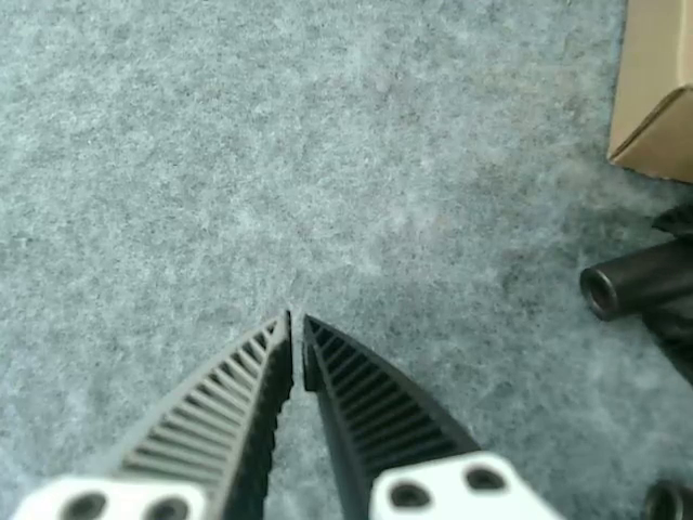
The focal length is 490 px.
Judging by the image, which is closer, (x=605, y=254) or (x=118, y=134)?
(x=605, y=254)

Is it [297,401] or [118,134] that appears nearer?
[297,401]

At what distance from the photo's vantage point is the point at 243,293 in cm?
15.8

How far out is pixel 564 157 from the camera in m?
0.159

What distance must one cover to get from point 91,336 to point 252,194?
2.74 inches

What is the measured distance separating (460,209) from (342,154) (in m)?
0.044

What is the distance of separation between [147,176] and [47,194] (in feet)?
0.122

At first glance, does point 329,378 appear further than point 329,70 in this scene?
No

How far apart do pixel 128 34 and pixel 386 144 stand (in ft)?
0.369

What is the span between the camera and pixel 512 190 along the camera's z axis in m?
0.159

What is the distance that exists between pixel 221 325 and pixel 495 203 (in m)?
0.096

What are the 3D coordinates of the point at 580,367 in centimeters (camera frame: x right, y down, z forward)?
(6.8, 3.0, 14.1)

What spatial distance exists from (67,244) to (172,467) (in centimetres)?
11.7

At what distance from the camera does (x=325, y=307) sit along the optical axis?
15.4cm

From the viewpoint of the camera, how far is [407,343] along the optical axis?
0.489 ft

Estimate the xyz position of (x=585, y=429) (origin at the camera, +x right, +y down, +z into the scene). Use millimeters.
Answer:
(67, 46, 137)

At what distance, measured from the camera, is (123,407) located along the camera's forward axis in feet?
0.498

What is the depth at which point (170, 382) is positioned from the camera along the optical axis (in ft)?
0.499

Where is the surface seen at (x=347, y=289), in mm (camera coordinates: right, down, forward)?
(0, 8, 155)

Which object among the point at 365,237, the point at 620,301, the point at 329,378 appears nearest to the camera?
the point at 329,378

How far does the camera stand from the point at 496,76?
170 millimetres

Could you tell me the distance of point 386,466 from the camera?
0.082m

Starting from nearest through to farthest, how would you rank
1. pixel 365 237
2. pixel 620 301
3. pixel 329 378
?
pixel 329 378, pixel 620 301, pixel 365 237
